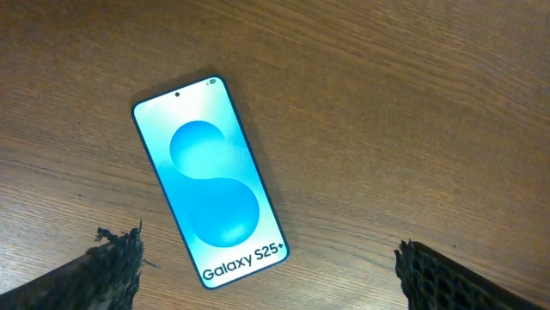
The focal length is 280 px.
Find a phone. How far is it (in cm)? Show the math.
Location: (186, 120)
Opposite edges: (175, 90), (247, 275)
Size in the image = sqrt((247 - 175)**2 + (275 - 90)**2) = 199 px
Real size ~ 15.7 cm
Depth = focal length * real size / size in the image = 280 * 15.7 / 199 = 22.1 cm
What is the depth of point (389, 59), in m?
0.243
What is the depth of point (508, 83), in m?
0.257
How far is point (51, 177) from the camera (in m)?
0.214
